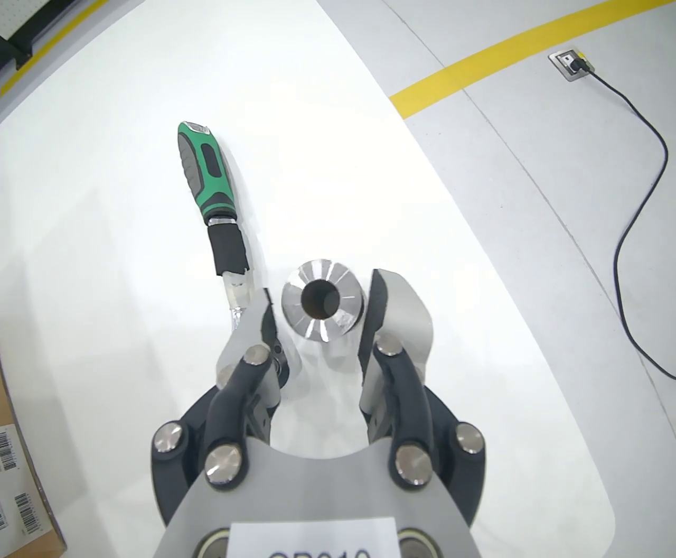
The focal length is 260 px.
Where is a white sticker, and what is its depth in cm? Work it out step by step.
Position in the image: (353, 537)
Edge pixels: (228, 537), (397, 537)
Span in the image = 397 - 228 = 169 px
Actual span ≈ 3.5 cm
Depth = focal length * actual span / span in the image = 260 * 3.5 / 169 = 5.4 cm
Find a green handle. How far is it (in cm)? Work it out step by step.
Position in the image: (205, 169)
Edge pixels: (185, 176), (226, 166)
Span in the image = sqrt((226 - 185)^2 + (176 - 166)^2) = 42 px
Actual span ≈ 2.8 cm
Depth = focal length * actual span / span in the image = 260 * 2.8 / 42 = 17.3 cm
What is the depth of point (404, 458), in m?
0.06
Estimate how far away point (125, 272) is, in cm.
20.4
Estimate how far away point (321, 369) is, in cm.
17.2
